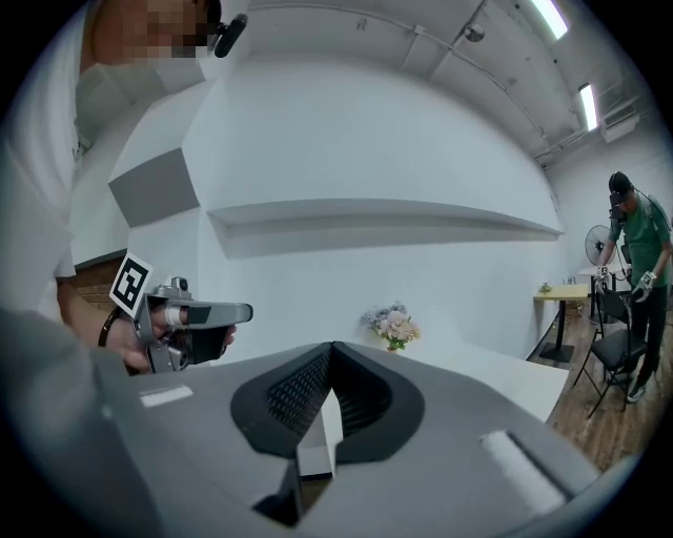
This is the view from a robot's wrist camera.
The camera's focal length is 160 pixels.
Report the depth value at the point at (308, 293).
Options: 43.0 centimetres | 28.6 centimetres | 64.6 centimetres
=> 64.6 centimetres
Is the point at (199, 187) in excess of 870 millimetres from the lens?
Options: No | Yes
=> No
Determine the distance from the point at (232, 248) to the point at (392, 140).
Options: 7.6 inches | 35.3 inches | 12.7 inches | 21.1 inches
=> 35.3 inches
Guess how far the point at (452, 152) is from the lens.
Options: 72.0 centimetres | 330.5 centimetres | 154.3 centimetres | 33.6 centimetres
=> 72.0 centimetres
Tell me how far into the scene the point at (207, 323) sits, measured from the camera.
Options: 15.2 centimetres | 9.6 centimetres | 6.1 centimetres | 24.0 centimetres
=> 15.2 centimetres
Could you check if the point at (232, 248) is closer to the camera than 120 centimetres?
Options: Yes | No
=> Yes
